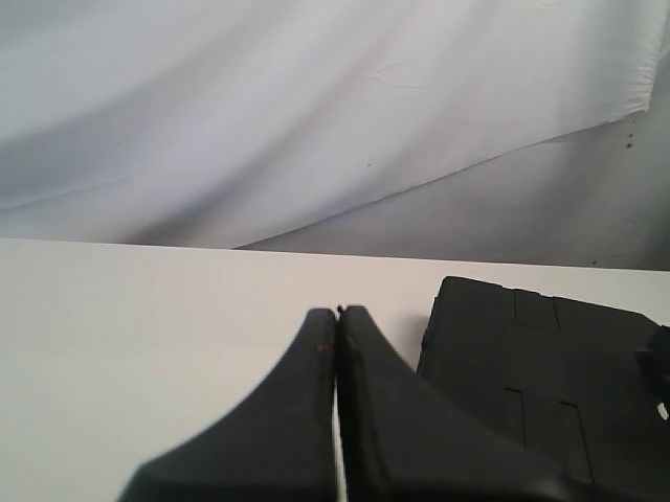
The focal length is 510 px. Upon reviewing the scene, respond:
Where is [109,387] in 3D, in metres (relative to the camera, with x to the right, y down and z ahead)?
(-0.186, 0.133, 0.433)

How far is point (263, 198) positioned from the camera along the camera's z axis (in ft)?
3.117

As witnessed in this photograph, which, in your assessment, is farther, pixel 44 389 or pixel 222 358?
pixel 222 358

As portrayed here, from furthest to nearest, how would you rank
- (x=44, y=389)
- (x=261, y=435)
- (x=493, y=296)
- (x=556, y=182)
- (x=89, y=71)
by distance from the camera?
1. (x=556, y=182)
2. (x=89, y=71)
3. (x=493, y=296)
4. (x=44, y=389)
5. (x=261, y=435)

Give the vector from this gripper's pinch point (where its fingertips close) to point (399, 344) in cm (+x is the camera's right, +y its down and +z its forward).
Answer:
(6.6, 8.8, 40.8)

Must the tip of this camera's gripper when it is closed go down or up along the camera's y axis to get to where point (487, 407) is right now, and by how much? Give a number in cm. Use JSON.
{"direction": "down", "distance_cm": 9.3}

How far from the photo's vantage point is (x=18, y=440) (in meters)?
0.373

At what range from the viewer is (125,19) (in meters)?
0.819

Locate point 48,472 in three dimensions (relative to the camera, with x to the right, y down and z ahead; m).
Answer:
(-0.192, 0.165, 0.351)

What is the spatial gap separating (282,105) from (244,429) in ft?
2.815

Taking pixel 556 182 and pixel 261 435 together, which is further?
pixel 556 182

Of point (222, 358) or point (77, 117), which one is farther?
point (77, 117)

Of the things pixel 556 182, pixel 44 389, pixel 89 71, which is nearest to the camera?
pixel 44 389

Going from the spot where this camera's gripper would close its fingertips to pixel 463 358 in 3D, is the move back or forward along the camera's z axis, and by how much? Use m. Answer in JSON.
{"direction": "forward", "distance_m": 0.296}

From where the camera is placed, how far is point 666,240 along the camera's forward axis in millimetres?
1048

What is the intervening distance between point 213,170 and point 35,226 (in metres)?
0.336

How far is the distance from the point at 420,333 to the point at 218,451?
511 mm

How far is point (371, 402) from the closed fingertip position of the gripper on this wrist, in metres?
0.044

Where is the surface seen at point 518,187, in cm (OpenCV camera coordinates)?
(35.8, -7.7, 99.7)

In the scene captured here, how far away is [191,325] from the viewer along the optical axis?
52.6 centimetres

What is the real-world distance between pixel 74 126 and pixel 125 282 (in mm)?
409

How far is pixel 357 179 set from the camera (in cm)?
95.9

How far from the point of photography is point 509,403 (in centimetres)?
36.8

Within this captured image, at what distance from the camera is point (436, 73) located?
2.950ft

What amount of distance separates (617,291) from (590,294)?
4.8 centimetres

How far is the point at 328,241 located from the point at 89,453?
0.670 m

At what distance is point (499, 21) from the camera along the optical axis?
874 mm
